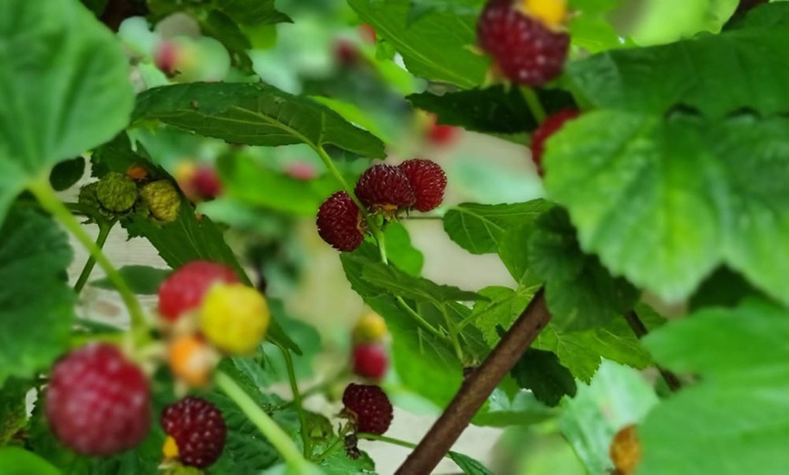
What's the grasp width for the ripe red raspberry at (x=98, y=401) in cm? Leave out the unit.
1.7
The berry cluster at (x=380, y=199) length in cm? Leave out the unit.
3.6
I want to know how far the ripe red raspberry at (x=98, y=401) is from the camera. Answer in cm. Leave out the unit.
19.2
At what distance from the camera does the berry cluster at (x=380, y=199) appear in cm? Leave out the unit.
32.1
